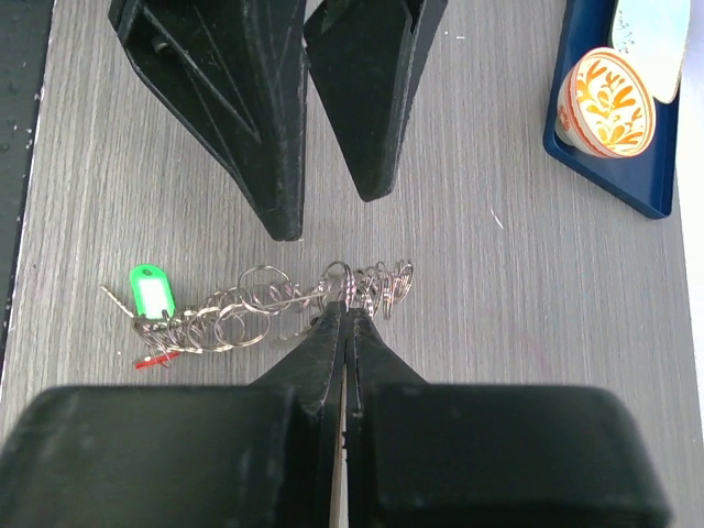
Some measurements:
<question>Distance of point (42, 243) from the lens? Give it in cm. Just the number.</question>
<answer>25.4</answer>
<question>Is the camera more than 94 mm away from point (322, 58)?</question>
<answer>yep</answer>
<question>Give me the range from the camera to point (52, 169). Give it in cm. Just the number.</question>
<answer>26.1</answer>
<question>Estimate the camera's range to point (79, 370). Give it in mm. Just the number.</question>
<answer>255</answer>
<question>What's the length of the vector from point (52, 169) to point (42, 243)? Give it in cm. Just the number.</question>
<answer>4.6</answer>
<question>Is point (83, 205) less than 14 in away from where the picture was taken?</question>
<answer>yep</answer>
